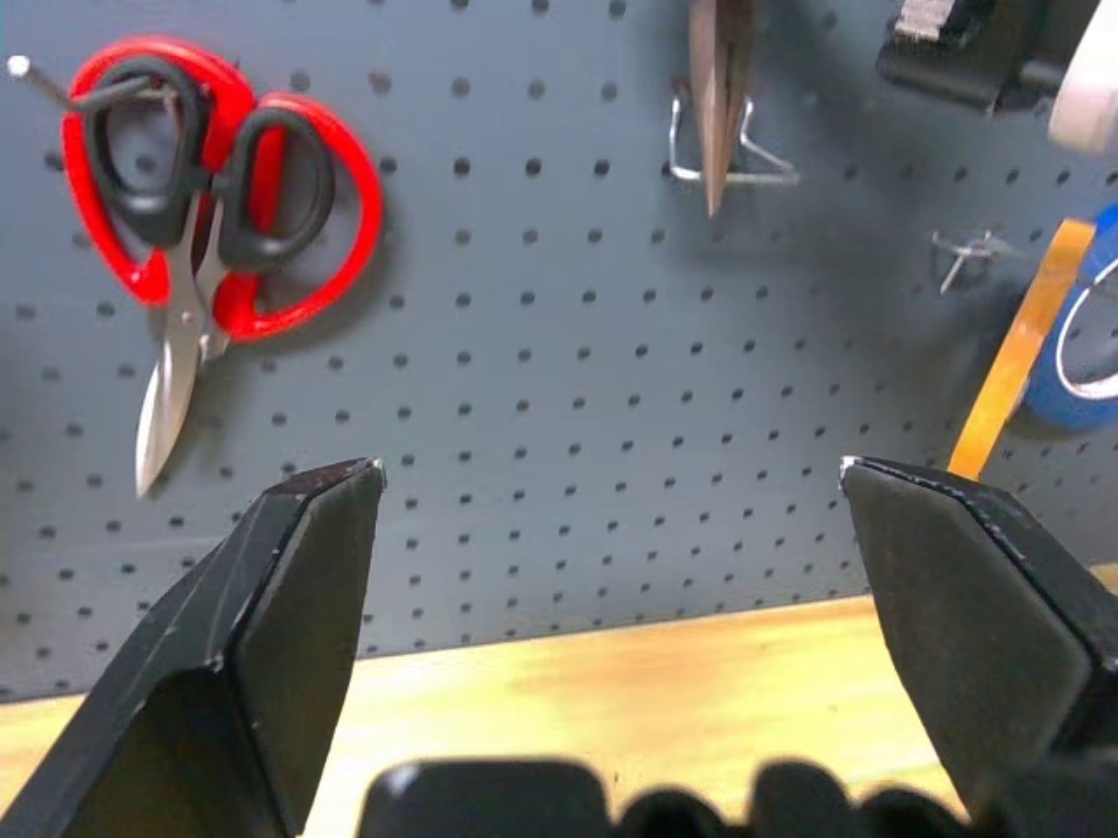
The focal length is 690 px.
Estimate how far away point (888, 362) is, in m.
0.310
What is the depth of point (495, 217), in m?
0.240
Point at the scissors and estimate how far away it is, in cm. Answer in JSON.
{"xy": [227, 166], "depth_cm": 19.8}
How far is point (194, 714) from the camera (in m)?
0.061
